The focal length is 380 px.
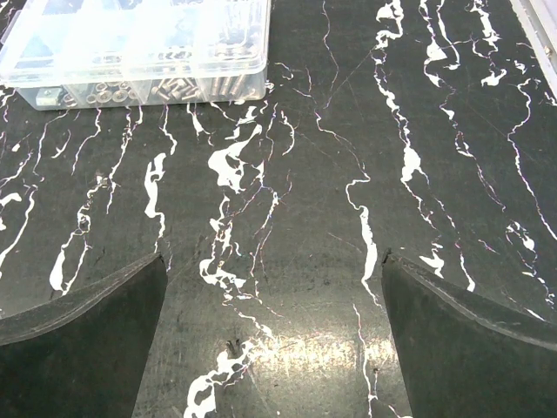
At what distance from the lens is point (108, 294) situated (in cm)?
9.8

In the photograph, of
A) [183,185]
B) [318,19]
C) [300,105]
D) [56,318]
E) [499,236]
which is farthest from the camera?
[318,19]

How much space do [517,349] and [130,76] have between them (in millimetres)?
289

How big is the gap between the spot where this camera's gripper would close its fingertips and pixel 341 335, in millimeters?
88

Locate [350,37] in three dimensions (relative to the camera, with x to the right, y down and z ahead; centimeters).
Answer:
(6.0, -14.4, 31.8)

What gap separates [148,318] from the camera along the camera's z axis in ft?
0.420

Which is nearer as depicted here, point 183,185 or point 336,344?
point 336,344

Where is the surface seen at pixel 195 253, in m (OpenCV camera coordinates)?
(-0.053, 0.028, 0.238)

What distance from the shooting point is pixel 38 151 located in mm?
290

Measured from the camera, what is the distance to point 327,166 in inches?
10.23

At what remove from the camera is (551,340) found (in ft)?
0.213

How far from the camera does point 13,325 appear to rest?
76 mm

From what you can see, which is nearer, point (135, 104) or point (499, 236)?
point (499, 236)

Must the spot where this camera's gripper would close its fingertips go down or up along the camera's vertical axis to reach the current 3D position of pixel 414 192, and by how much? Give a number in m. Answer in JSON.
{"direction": "up", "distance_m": 0.030}

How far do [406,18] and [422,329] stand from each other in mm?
301

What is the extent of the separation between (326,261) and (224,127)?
0.129 meters

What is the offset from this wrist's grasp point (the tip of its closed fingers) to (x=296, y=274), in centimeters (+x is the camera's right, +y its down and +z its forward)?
(1.9, 2.0, 7.7)

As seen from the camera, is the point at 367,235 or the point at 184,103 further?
the point at 184,103

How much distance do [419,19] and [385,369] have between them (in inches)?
11.15

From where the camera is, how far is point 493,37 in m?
0.303

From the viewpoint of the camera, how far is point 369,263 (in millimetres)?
225

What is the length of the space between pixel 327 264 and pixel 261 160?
89 millimetres

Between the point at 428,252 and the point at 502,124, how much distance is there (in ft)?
0.381

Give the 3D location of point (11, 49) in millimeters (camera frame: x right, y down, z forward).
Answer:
(-203, -121, 285)

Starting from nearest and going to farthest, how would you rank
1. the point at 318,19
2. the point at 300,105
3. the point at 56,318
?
1. the point at 56,318
2. the point at 300,105
3. the point at 318,19

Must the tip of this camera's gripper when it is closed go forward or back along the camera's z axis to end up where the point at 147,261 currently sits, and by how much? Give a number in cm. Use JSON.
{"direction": "back", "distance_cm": 1.9}

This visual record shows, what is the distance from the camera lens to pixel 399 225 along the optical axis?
23.5cm
